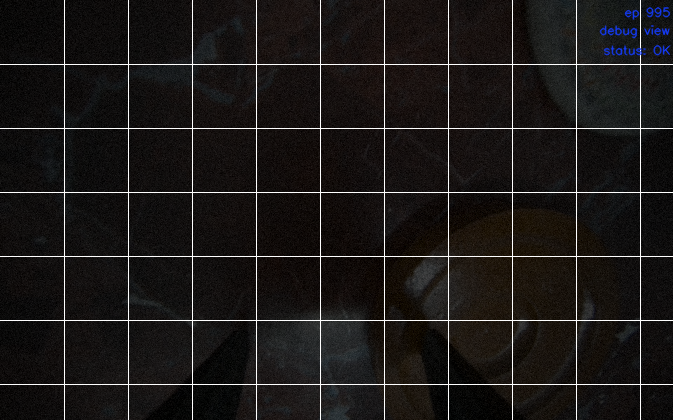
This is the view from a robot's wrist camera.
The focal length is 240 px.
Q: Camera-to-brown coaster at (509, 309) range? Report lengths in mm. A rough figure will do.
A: 103
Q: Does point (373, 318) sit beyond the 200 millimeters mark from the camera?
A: No.
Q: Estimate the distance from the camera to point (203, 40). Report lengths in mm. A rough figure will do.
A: 72
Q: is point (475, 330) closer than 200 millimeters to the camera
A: Yes.
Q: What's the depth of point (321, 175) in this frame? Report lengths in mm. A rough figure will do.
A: 85
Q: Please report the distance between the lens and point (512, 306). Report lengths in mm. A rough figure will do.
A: 103
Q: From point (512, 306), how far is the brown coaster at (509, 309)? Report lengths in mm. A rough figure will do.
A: 2
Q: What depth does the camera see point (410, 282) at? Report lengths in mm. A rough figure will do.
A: 88
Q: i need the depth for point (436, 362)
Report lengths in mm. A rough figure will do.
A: 83
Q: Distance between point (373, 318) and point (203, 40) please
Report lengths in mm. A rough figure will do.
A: 108
